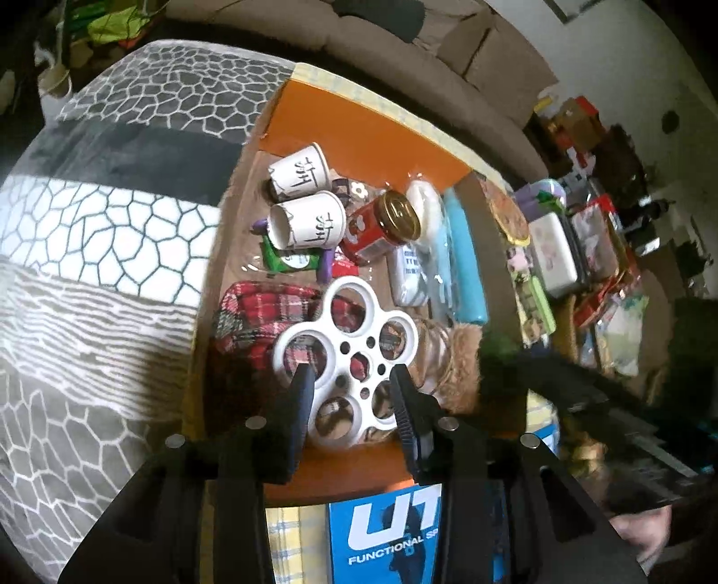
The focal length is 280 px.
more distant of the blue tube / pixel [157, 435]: blue tube
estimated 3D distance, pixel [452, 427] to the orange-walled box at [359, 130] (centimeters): 26.7
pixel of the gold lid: [395, 216]
